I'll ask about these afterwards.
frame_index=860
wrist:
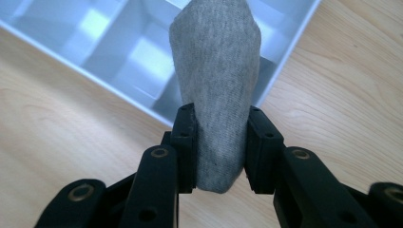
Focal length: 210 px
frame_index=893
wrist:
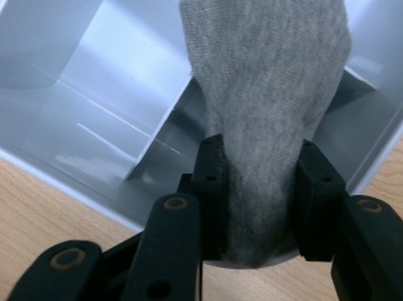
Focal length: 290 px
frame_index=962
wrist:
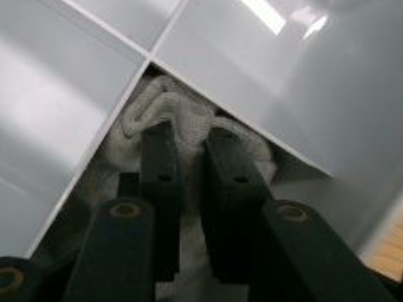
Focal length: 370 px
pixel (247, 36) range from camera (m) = 0.15
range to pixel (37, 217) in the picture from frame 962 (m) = 0.13
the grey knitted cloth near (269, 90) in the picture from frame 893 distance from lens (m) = 0.08
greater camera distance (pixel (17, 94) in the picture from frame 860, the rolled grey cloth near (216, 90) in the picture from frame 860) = pixel (17, 94) in the picture from frame 860
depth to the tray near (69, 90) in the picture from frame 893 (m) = 0.15
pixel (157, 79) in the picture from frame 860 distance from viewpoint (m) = 0.21
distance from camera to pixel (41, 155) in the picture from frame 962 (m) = 0.14
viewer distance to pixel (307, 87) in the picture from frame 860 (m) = 0.21
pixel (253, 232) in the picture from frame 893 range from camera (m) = 0.08
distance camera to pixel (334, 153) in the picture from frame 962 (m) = 0.11
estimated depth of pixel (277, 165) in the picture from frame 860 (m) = 0.08
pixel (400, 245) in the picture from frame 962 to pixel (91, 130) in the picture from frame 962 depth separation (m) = 0.04
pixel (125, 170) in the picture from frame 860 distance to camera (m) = 0.20
